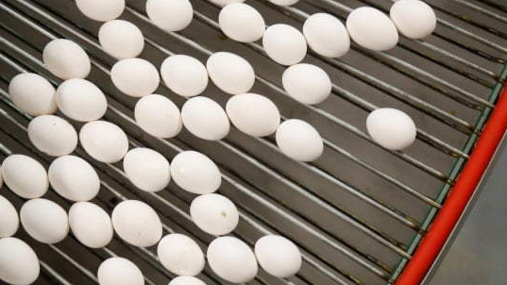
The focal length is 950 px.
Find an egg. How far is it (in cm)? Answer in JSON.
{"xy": [372, 28], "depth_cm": 94.5}
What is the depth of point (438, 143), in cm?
95.2
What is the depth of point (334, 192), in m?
0.992
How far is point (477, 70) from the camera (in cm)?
97.4
